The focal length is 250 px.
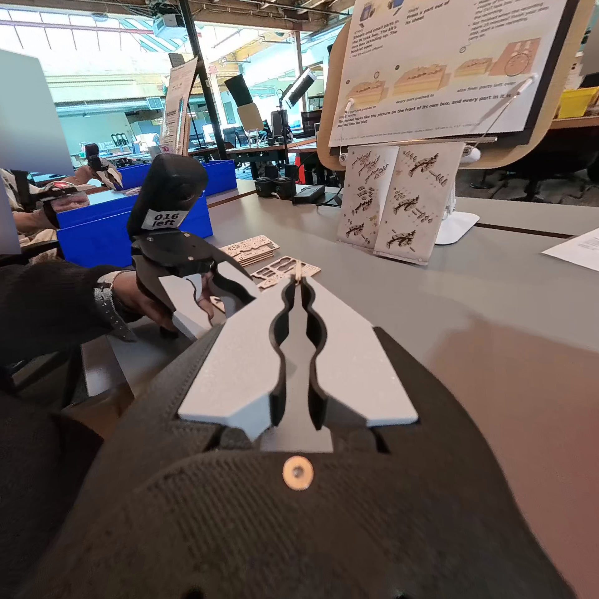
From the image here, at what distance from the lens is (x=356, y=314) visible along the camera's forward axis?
0.101 m

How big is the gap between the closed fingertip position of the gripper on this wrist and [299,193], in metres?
0.703

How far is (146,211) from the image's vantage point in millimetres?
230

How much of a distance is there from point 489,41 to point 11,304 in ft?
2.092

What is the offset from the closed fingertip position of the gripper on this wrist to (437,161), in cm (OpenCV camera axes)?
(19.1, -17.6, 19.4)

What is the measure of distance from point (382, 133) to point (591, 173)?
3.527m

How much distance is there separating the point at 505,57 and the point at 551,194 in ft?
10.195

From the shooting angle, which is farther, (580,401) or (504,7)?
(504,7)

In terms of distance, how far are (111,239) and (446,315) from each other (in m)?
0.587

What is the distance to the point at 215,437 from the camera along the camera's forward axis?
60mm

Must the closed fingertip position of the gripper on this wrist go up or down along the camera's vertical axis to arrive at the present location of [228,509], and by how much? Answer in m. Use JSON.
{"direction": "down", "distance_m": 0.052}

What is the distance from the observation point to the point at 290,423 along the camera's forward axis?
211 mm

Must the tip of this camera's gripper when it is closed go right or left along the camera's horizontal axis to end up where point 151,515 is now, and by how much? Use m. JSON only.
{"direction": "left", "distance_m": 0.026}

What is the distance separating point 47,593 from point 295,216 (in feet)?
2.251

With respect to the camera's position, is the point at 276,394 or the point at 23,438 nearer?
the point at 276,394

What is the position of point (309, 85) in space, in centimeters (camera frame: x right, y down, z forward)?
(8.2, -172.2, 202.1)

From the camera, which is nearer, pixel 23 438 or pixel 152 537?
pixel 152 537

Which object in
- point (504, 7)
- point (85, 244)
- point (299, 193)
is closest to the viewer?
point (504, 7)

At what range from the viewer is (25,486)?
7.07 inches

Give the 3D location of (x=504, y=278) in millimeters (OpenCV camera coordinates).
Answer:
(270, -28, 332)

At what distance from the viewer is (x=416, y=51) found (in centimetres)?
36.6

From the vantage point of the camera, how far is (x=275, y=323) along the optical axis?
9.7 cm

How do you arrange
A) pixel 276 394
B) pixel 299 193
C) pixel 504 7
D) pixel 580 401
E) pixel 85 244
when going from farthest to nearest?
pixel 299 193 → pixel 85 244 → pixel 504 7 → pixel 580 401 → pixel 276 394

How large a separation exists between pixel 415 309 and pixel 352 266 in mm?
135

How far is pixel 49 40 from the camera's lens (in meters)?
4.188

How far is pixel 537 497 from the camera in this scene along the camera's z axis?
152 millimetres

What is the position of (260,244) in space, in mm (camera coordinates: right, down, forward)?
(-79, -111, 507)
